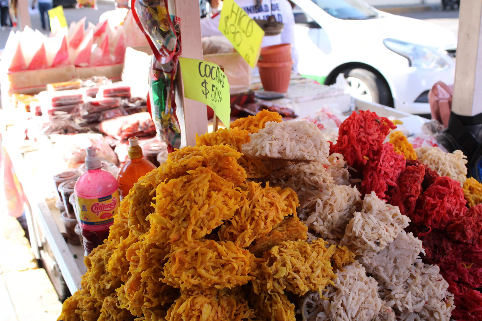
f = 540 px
**gripper aperture needed for the red coconut candy at (362, 136)? A rough figure will do.**
80 mm

**Looking at the picture, what's the actual width of the plastic bottle with pink liquid at (95, 201)? A rough figure will do.**
89 mm

**How wide should I open the fingers to get around the stacked plastic container at (275, 67)? A rough figure will do.**
128 mm

**Quick one: depth of the orange liquid bottle at (133, 168)? A rough figure will do.**
1165 mm

